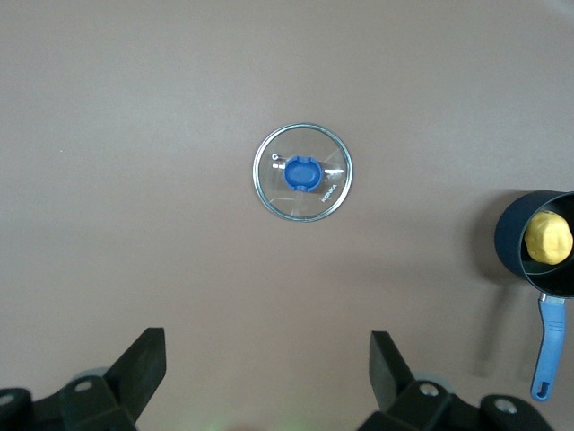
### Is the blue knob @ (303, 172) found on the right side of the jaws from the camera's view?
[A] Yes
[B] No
A

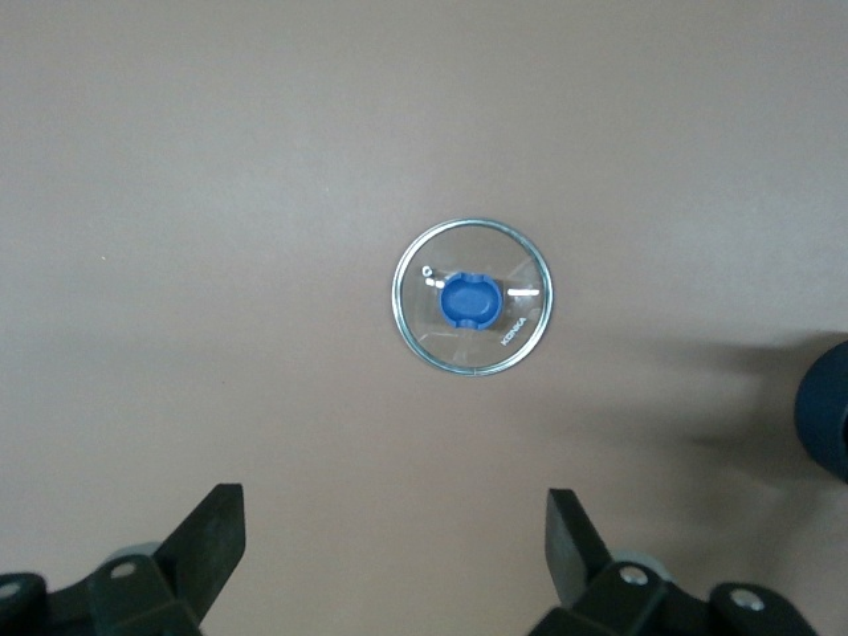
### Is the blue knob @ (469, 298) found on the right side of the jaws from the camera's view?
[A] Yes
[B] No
A

